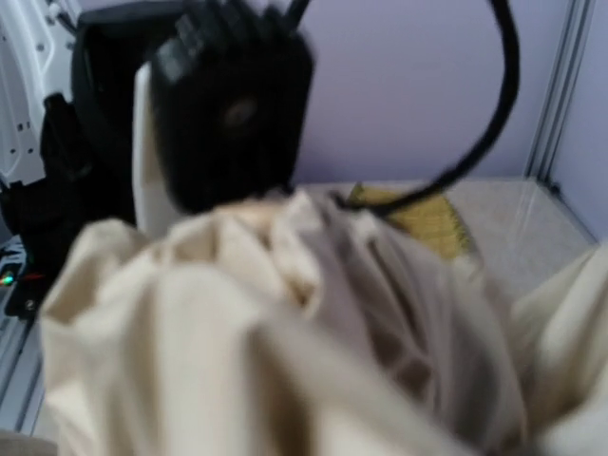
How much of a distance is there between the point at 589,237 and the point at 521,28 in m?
0.342

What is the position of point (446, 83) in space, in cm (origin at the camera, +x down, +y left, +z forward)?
(-23.1, -23.3, 73.5)

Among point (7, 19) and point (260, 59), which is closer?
point (260, 59)

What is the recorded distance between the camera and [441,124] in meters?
0.779

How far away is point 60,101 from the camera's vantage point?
0.845ft

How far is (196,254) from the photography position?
103 mm

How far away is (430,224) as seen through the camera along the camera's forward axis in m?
0.645

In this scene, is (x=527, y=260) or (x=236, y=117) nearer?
(x=236, y=117)

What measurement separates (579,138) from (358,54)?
0.381m

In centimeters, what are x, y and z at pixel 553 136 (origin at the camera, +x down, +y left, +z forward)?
(-16.1, -44.4, 78.1)

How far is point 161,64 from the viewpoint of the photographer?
0.096 m

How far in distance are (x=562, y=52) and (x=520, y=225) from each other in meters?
0.304

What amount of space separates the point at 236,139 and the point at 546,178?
2.762 ft

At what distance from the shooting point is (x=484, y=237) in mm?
658

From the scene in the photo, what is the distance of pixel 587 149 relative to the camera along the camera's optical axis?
2.261 feet

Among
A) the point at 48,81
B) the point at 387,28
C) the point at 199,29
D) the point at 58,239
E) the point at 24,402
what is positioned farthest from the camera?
the point at 387,28

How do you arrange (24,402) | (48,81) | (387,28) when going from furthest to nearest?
(387,28) > (24,402) > (48,81)

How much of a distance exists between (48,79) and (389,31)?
21.10 inches

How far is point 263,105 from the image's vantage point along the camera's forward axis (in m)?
0.116

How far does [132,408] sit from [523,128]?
33.31 inches

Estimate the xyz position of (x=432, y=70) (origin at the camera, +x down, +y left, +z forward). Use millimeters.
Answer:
(-246, -208, 721)

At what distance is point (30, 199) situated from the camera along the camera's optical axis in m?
0.484
